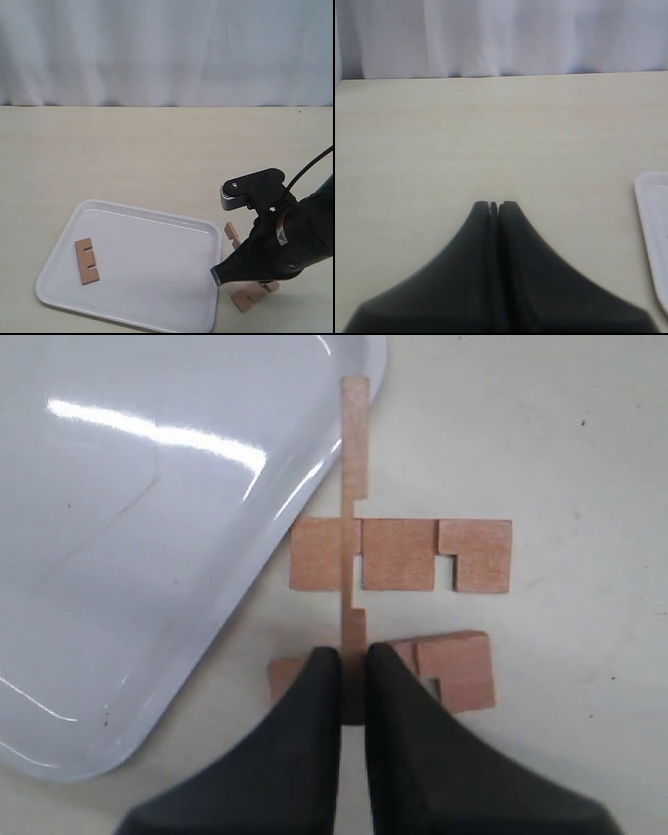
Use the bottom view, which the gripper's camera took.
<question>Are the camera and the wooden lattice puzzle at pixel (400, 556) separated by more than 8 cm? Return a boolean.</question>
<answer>True</answer>
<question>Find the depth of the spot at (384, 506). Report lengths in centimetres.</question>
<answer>18.1 cm</answer>
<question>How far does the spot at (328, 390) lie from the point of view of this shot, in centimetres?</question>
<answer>17.9 cm</answer>
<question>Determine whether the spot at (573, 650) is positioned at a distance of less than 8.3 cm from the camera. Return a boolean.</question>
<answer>False</answer>
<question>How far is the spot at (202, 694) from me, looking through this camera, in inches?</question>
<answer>7.2 in</answer>
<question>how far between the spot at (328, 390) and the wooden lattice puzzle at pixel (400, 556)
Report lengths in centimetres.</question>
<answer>6.3 cm</answer>
